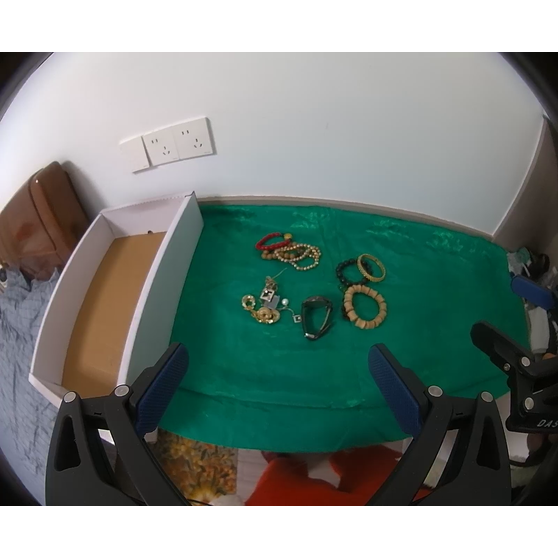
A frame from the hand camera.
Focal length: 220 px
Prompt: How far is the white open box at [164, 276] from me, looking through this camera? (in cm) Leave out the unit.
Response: 32.5

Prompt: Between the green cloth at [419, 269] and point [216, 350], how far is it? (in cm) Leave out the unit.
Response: 45.5

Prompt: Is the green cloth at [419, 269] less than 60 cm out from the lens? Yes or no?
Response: yes

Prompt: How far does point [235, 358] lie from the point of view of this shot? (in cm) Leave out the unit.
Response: 32.2

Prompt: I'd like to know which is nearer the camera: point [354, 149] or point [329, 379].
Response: point [329, 379]

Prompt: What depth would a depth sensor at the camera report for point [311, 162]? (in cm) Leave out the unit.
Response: 40.6

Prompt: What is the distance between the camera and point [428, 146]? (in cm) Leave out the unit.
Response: 31.7

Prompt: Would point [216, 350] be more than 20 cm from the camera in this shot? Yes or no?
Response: yes

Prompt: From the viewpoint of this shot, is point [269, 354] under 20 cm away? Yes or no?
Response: no

